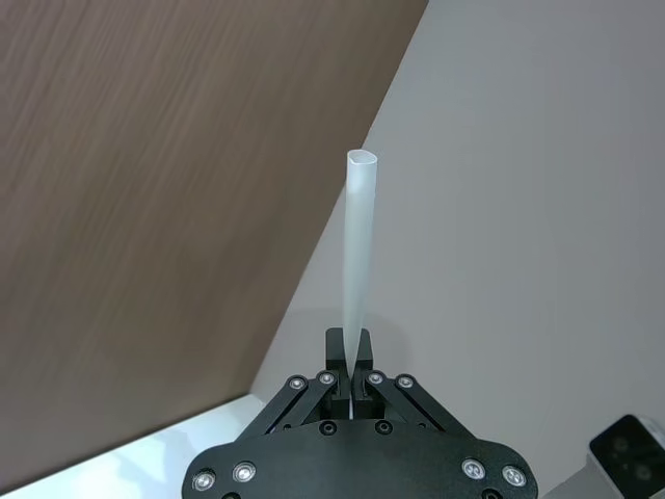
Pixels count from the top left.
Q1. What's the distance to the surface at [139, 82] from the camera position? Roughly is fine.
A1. 33 cm

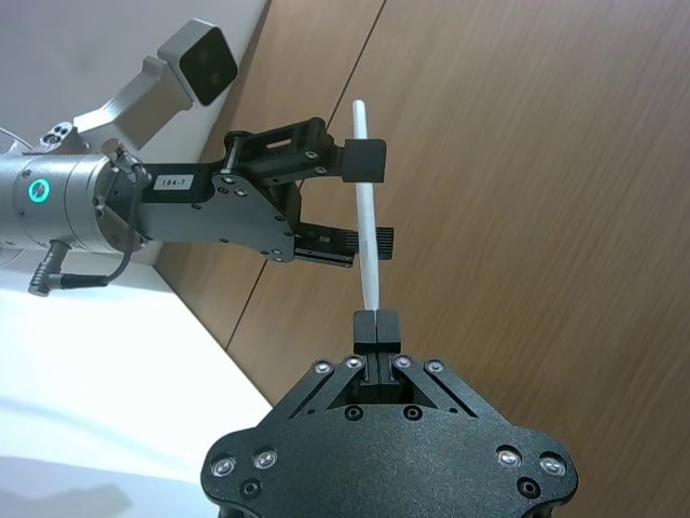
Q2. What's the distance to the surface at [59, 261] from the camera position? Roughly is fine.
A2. 25 cm

